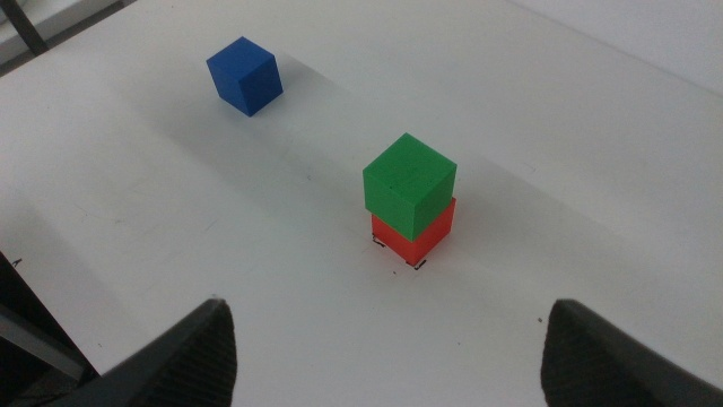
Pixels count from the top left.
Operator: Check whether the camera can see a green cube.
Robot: Yep
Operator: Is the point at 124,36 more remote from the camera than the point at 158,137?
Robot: Yep
